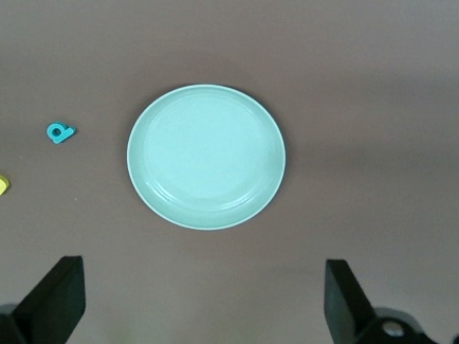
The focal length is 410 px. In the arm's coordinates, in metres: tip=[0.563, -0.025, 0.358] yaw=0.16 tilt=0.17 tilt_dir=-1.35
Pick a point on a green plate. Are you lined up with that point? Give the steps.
Green plate: at (206, 157)
Where the gripper would land: (220, 88)
Offset right in the image ≈ -0.019 m
Offset up in the image ≈ -0.095 m
Image right, in the arm's axes = (cos(yaw), sin(yaw)) = (cos(0.16), sin(0.16)) = (0.987, 0.159)
Image up, in the arm's axes = (-sin(yaw), cos(yaw)) = (-0.159, 0.987)
Move = offset right × image right + offset up × image up = -0.019 × (0.987, 0.159) + (-0.095) × (-0.159, 0.987) = (-0.004, -0.097) m
Goal = tip + move = (0.563, -0.025) + (-0.004, -0.097) = (0.559, -0.122) m
Distance to move = √((-0.004)² + (-0.097)²) = 0.097 m
Lined up (within 0.02 m)? 0.097 ≥ 0.02, so no
